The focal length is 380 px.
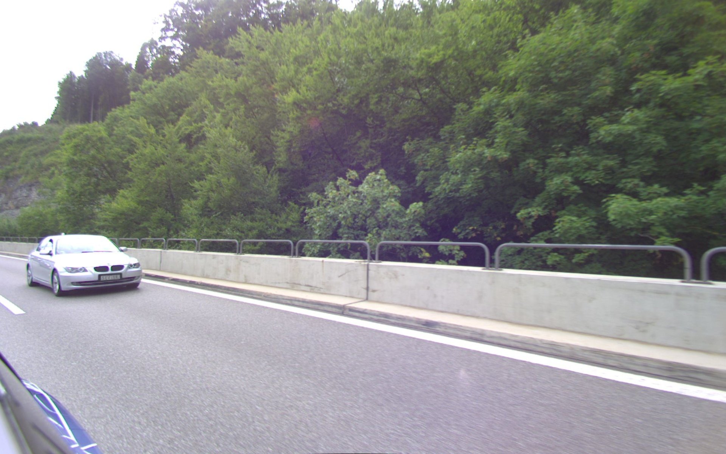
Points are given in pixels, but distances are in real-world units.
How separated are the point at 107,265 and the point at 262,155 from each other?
30.3ft

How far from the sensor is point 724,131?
6.43 m

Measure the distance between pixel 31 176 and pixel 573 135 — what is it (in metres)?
96.7

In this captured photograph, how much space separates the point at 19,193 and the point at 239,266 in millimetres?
90071

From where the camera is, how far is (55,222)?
134 feet

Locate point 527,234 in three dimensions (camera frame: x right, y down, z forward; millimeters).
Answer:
(4916, 242, 10881)

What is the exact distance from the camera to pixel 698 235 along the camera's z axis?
7.49m

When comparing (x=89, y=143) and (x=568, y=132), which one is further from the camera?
(x=89, y=143)

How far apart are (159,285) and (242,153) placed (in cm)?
643

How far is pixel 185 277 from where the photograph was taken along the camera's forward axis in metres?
11.5

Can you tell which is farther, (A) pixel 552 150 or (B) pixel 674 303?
(A) pixel 552 150

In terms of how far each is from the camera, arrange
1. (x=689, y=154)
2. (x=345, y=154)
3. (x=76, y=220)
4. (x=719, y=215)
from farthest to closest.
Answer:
(x=76, y=220)
(x=345, y=154)
(x=689, y=154)
(x=719, y=215)

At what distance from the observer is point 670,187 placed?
639 cm

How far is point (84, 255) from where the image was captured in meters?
10.9

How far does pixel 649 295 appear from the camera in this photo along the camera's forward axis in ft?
14.3

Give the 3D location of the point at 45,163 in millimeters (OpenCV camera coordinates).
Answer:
(-63285, -12374, 76686)

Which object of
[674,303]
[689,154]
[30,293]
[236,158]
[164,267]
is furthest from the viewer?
[236,158]

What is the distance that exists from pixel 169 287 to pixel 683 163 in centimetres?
1238

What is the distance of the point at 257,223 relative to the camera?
1302 cm

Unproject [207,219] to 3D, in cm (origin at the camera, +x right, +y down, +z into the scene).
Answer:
(-667, -26, 1674)

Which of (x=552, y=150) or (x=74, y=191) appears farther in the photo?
(x=74, y=191)

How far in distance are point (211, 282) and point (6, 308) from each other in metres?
4.12

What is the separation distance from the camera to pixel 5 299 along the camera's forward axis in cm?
887
